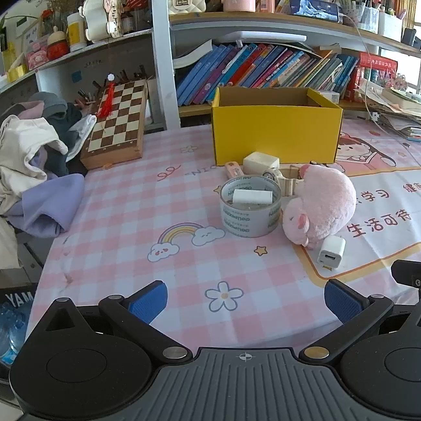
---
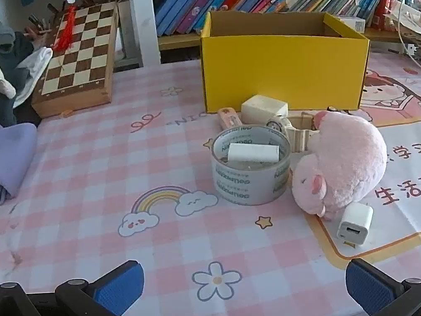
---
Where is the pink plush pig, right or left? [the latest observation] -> Right.
